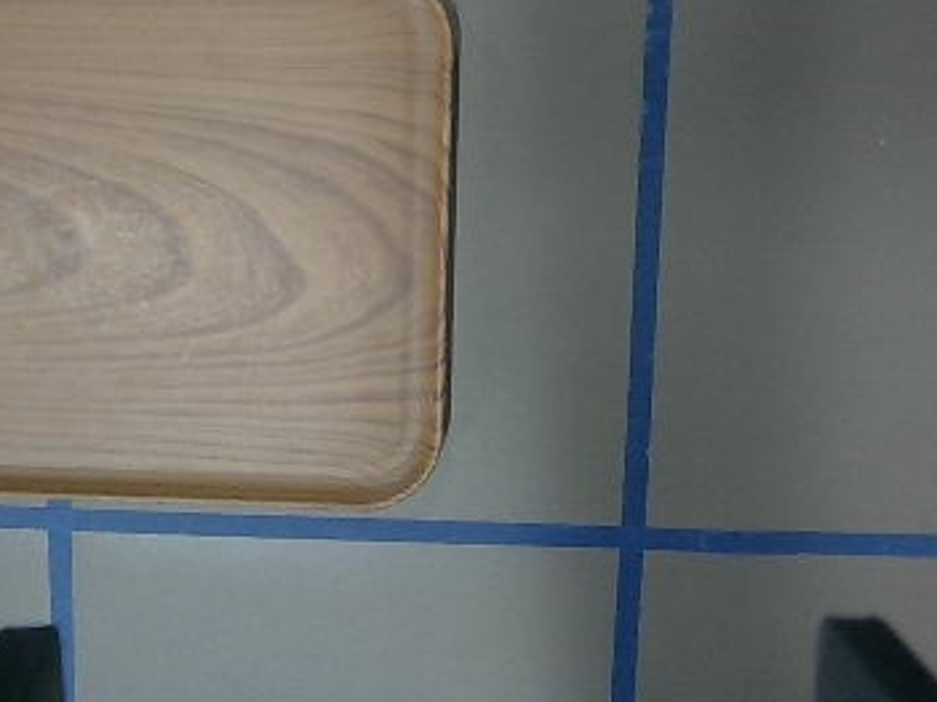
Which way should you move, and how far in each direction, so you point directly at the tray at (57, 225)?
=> It needs 13 centimeters left and 1 centimeter up.
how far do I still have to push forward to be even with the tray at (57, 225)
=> Approx. 34 centimeters.
